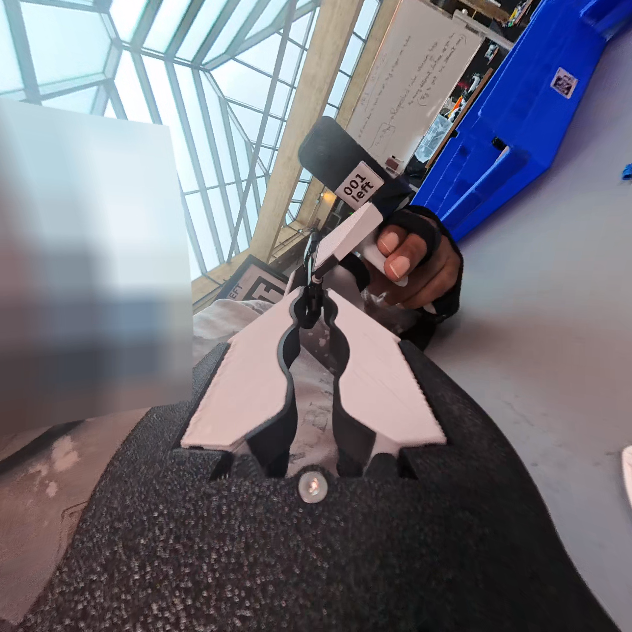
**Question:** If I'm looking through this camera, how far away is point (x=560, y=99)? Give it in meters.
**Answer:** about 0.322m

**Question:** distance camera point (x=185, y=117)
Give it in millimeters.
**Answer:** about 4898mm

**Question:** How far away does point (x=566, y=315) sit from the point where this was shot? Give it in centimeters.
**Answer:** about 16.4cm

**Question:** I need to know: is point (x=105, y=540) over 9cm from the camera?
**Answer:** no

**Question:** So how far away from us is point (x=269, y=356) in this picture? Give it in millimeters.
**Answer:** about 89mm

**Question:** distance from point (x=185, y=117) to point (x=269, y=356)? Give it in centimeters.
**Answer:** about 651.4cm

